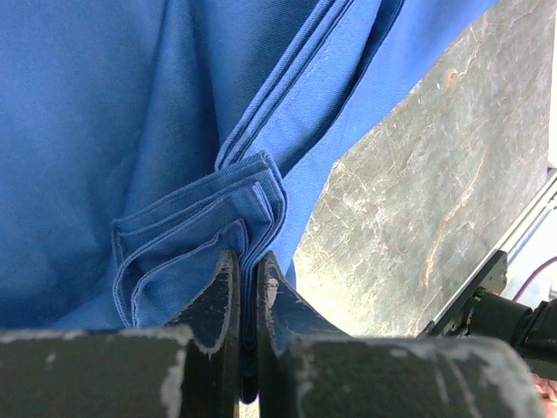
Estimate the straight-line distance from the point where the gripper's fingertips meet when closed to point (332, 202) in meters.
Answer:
0.16

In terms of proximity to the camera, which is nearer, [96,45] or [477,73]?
[96,45]

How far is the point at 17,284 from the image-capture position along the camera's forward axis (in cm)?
16.8

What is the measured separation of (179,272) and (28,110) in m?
0.10

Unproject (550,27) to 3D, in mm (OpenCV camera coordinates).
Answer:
(344, -230, 494)

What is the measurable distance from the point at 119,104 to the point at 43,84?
34 mm

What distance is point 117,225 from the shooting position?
17.5 cm

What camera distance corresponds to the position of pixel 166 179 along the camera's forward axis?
0.645 feet

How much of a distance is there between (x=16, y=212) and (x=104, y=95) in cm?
6.8

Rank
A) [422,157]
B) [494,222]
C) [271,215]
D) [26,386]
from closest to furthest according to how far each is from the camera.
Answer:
[26,386], [271,215], [422,157], [494,222]

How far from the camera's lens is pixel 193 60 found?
0.632ft

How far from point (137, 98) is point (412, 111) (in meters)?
0.25

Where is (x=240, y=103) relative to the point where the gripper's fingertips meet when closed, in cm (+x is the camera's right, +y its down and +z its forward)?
(-0.7, -6.9, 2.9)

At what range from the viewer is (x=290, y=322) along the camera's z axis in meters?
0.08

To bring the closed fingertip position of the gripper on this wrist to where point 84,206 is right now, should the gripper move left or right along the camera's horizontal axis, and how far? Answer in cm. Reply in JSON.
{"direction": "left", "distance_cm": 8.5}

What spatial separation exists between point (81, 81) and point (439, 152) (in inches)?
13.24

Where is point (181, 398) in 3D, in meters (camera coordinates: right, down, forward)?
(-0.008, 0.016, 0.031)

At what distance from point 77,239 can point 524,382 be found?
191mm

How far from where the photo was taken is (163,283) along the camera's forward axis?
0.529 ft

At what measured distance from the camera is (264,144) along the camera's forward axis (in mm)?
159

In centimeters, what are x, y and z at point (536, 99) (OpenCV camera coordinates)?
(34.3, -14.6, 51.9)

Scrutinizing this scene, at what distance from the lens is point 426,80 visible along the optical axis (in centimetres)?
34.3

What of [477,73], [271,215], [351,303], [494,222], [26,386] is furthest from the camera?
[494,222]

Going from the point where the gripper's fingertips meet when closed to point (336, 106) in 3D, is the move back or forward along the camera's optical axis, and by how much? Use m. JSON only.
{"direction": "forward", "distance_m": 0.039}

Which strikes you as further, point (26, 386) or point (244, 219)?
point (244, 219)

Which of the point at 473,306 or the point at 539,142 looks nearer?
the point at 473,306

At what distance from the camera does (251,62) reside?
17.7cm
